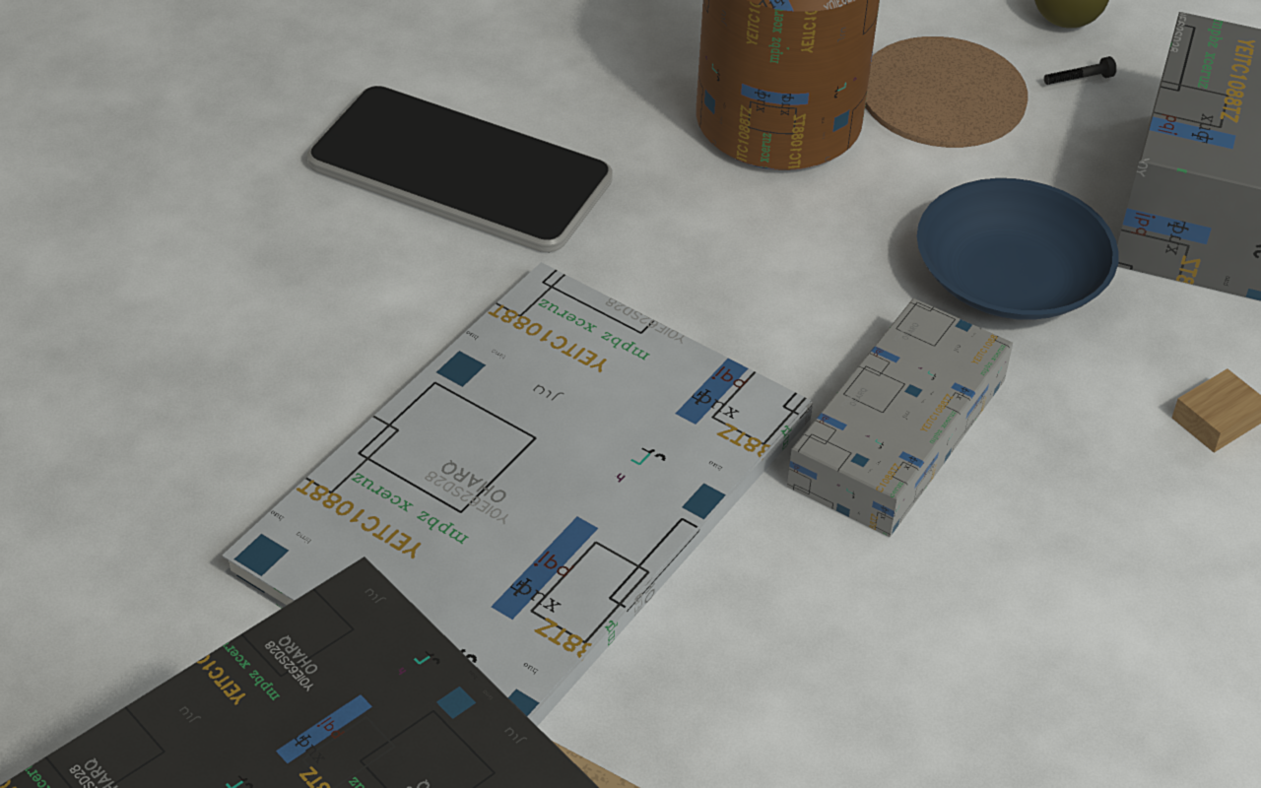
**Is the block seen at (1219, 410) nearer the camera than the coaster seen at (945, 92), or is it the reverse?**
block

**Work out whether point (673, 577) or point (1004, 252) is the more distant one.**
point (1004, 252)

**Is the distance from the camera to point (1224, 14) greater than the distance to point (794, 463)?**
Yes.

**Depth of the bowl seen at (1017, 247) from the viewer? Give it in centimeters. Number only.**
107.6

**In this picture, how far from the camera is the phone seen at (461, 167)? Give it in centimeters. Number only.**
110.0

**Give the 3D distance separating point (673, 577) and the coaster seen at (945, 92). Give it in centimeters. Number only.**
36.7

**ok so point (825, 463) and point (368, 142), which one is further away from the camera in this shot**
point (368, 142)

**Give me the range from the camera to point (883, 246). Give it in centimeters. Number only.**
108.0

